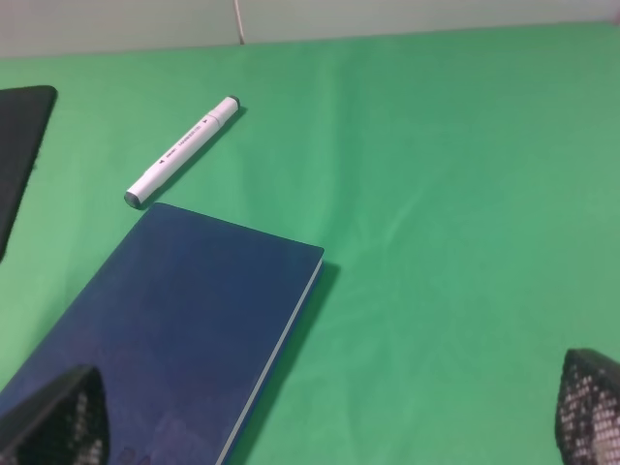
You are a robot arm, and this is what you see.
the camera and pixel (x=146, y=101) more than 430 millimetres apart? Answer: yes
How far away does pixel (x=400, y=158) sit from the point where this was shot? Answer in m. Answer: 0.53 metres or so.
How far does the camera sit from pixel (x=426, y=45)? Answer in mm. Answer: Maybe 643 millimetres.
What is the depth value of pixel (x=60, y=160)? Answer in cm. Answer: Close to 56 centimetres.
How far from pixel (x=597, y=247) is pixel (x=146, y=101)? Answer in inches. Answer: Roughly 17 inches.
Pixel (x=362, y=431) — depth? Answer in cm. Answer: That's 37 centimetres.
